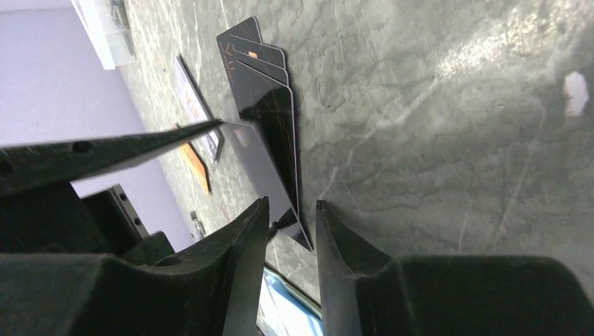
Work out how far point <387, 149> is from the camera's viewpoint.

around 0.102 m

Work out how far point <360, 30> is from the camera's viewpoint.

around 0.092 m

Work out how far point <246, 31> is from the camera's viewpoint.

around 0.147 m

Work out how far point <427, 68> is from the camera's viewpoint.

around 0.079 m

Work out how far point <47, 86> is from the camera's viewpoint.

around 0.703 m

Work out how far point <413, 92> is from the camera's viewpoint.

around 0.085 m

